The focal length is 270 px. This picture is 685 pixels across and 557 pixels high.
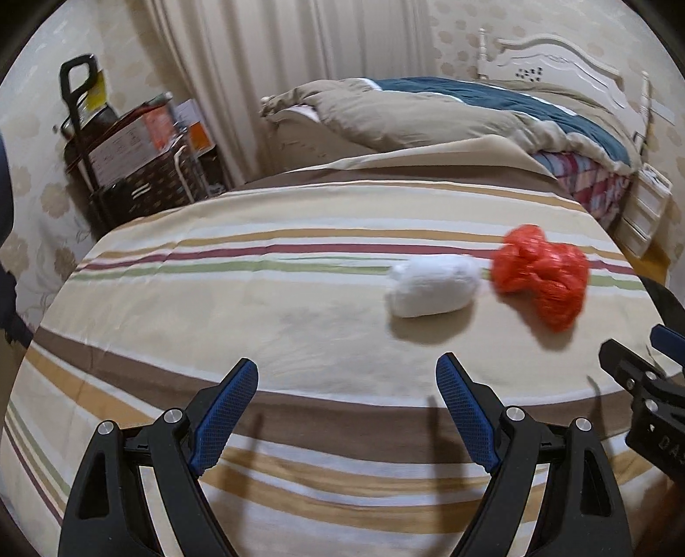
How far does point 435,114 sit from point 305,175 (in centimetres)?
26.1

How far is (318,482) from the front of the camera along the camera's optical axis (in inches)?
3.79

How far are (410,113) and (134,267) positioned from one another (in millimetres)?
489

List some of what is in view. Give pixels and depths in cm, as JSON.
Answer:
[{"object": "crumpled red plastic bag", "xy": [543, 276], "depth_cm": 12.7}, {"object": "white wad", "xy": [434, 289], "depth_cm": 13.3}, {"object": "striped cloth", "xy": [255, 328], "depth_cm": 16.6}]

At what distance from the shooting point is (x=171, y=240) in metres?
0.271

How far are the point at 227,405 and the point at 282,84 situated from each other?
6.348 ft

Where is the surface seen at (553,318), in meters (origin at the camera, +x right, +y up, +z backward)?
(0.126, -0.022, -0.122)

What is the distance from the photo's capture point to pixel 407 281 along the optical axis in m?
0.140

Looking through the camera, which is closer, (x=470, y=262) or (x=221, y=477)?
(x=221, y=477)

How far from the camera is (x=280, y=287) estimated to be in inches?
7.47

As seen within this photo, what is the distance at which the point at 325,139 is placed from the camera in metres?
0.629

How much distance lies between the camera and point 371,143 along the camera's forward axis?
0.455 meters

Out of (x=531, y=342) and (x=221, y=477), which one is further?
(x=531, y=342)

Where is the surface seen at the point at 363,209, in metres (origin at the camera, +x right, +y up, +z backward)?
(0.019, 0.066, -0.248)

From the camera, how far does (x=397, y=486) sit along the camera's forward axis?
91 millimetres

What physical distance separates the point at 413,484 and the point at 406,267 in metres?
0.113

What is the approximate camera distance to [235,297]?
189 mm

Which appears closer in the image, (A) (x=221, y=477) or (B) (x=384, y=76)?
(A) (x=221, y=477)
